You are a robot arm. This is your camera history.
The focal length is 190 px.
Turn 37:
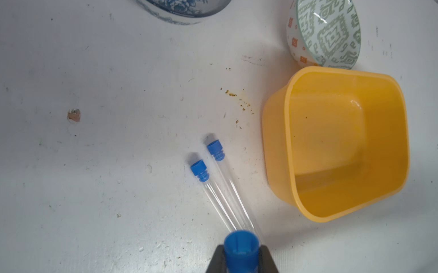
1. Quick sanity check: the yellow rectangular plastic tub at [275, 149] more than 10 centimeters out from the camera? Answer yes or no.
yes
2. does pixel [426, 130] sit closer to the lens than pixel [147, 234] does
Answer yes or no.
no
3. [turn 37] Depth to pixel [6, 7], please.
The depth of pixel [6, 7] is 17.1 centimeters.
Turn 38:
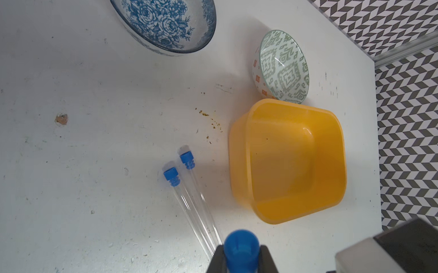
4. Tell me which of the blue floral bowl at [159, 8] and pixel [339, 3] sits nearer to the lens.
Depth-wise, of the blue floral bowl at [159, 8] and pixel [339, 3], the nearer is the blue floral bowl at [159, 8].
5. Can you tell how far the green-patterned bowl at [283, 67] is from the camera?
As far as I can tell, the green-patterned bowl at [283, 67] is 36.4 centimeters from the camera.
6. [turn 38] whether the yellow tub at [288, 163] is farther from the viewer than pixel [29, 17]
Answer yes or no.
yes
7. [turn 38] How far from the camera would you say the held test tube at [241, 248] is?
Seen from the camera, the held test tube at [241, 248] lies at a depth of 8.5 centimeters.
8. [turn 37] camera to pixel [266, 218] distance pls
Pixel [266, 218] sits 25.5 centimeters from the camera.
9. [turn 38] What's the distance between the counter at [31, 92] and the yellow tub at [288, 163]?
The yellow tub at [288, 163] lies at a distance from the counter at [31, 92] of about 38.3 centimeters.
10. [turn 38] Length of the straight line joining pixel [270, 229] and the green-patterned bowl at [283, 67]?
The vector from pixel [270, 229] to the green-patterned bowl at [283, 67] has a length of 28.5 centimeters.
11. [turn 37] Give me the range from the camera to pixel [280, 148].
Seen from the camera, pixel [280, 148] lies at a depth of 20.9 centimeters.
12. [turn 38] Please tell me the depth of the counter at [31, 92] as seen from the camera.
Seen from the camera, the counter at [31, 92] lies at a depth of 19.9 centimeters.
